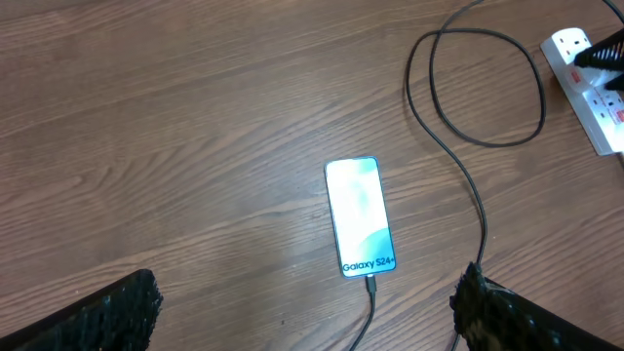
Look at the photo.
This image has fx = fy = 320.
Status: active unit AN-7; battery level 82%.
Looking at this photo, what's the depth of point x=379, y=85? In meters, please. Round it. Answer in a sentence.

Point x=379, y=85 has a depth from the camera of 0.48 m.

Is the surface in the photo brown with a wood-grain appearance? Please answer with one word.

Yes

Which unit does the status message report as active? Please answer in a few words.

Unit AN-7

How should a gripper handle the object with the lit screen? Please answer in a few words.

Grip gently by its side edges.

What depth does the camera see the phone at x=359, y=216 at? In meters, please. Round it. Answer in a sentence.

In this image, the depth of the phone at x=359, y=216 is roughly 0.43 m.

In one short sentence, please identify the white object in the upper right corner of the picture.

It is a white power strip.

